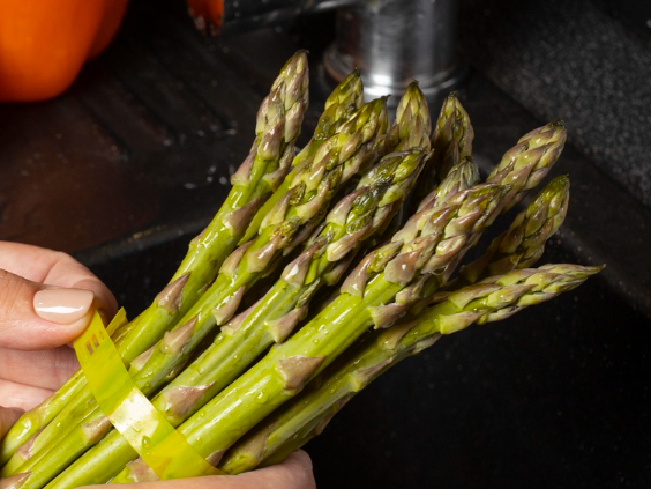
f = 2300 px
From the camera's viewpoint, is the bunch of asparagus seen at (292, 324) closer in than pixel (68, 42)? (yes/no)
Yes.
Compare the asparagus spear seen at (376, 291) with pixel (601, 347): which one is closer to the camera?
asparagus spear seen at (376, 291)
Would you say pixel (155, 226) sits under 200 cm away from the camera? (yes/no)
Yes.
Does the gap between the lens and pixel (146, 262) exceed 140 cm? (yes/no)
No.
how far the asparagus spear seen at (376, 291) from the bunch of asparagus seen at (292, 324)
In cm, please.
2.3
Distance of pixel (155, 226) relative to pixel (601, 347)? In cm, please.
13.6
